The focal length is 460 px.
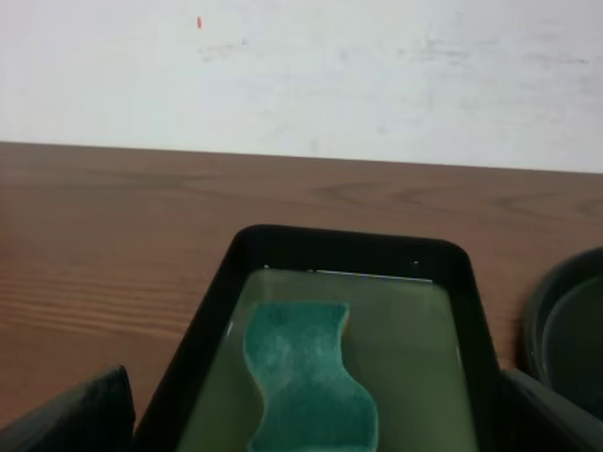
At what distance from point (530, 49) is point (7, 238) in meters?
0.58

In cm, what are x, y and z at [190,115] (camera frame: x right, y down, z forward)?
(-14.3, -14.4, 59.5)

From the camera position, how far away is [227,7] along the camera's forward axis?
1.698 feet

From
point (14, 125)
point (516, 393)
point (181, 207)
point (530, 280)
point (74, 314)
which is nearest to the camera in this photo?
point (516, 393)

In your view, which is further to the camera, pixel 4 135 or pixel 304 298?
pixel 4 135

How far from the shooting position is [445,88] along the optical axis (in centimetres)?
53.4

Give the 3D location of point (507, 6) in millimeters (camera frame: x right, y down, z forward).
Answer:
(222, -237, 482)

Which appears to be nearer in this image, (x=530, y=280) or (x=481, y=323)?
(x=481, y=323)

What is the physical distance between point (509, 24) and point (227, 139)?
36.2cm

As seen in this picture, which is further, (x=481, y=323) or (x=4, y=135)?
(x=4, y=135)

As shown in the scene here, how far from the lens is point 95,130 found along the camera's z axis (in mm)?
625

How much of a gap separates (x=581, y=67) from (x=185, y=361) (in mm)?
525

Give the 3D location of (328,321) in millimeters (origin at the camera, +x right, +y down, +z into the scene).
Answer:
(18, 62, 298)

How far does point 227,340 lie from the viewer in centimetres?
32.6

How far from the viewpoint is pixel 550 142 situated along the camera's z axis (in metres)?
0.56

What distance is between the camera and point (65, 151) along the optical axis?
0.62m

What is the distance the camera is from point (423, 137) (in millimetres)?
570

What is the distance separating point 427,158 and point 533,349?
331 mm

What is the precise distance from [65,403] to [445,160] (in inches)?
22.35

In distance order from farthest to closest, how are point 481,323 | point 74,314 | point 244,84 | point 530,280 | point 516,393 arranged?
point 244,84
point 530,280
point 74,314
point 481,323
point 516,393

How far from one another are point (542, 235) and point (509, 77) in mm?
196

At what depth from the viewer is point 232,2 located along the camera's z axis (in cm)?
51.3

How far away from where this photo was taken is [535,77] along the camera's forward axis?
20.42 inches
